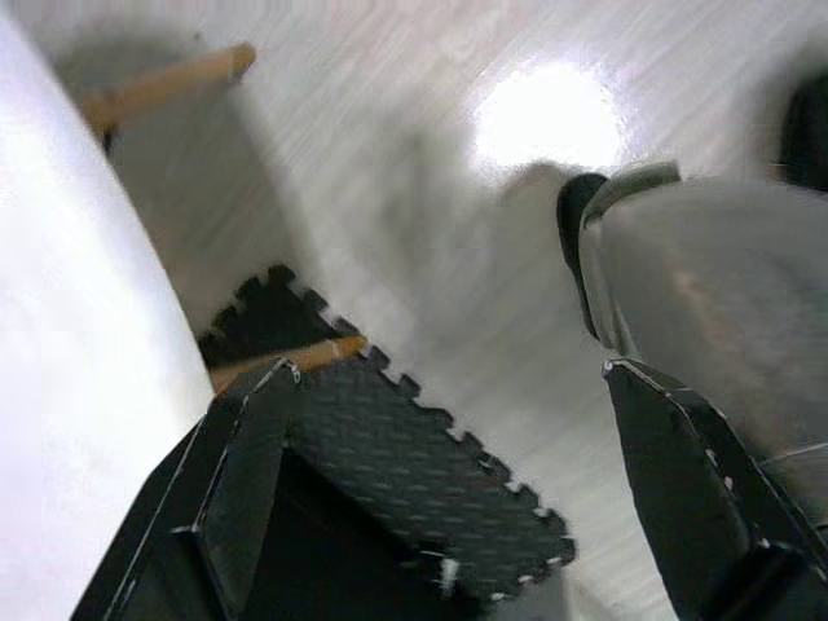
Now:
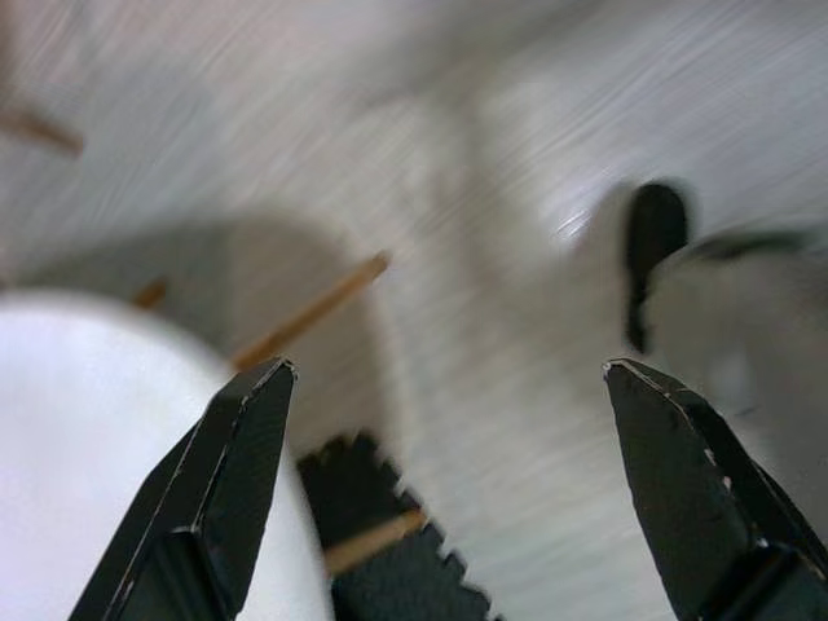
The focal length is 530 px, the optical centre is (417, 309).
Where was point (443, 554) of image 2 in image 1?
[392, 377]
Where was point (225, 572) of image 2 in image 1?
on the gripper
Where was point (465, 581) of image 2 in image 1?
[420, 400]
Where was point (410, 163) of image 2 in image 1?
out of view
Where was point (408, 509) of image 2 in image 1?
[344, 335]
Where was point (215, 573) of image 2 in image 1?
on the gripper
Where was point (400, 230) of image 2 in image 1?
[262, 18]
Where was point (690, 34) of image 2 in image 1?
out of view
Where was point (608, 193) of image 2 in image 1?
out of view
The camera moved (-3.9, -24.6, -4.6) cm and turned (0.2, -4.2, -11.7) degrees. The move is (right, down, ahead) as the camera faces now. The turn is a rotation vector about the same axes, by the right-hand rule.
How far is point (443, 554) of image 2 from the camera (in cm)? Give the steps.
Match in image 1: (392, 377)
Lens distortion: small
Corrected for the turn = (392, 377) rotated by (-0.2, 4.2, 11.7) degrees = (417, 376)
Disparity in y = 376 - 554 = -178 px
Pixels from centre = 376 - 309 = 67 px
Depth = (focal length * move down - pixels from centre * move ahead) / disparity = (530 * (-24.6) - 67 * (-4.6)) / (-178) = (-13038 - (-308.2)) / (-178) = -12729.8 / (-178) = 71.5 cm
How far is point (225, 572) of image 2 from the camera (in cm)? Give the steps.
Match in image 1: it moves with the camera, so can't triangulate
Depth ~ 7.5 cm
